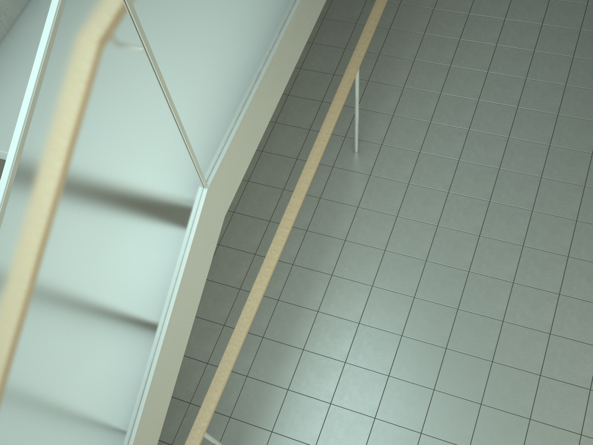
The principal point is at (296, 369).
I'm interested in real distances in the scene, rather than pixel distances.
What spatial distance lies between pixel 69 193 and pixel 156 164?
0.44 meters

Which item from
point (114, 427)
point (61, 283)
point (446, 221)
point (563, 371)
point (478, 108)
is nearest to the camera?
point (61, 283)

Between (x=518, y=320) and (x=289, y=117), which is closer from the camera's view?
(x=518, y=320)

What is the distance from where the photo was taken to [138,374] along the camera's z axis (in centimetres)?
208

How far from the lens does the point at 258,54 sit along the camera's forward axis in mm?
2244

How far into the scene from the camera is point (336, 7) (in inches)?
185

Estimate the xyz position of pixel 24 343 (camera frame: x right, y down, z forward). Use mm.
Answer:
(-787, -75, 1422)

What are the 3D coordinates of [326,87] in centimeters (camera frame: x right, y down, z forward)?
(27, -252, 440)

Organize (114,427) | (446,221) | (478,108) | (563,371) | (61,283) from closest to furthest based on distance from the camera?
(61,283)
(114,427)
(563,371)
(446,221)
(478,108)

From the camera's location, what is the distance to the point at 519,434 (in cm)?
325

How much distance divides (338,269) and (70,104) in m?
2.64

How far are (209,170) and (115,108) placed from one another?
673 mm

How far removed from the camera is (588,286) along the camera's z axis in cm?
353

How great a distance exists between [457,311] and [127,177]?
8.57 feet

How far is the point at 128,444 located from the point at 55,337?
0.78 meters

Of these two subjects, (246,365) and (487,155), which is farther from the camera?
(487,155)

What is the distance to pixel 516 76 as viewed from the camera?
4.21 m

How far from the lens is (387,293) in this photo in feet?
12.1

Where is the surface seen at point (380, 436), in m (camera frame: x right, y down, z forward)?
(0.57, 0.45, 3.35)

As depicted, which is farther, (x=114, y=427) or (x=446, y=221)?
(x=446, y=221)

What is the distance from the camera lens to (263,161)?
13.8 feet

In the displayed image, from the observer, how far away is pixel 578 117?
4.00 m

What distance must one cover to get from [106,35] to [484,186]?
3270mm
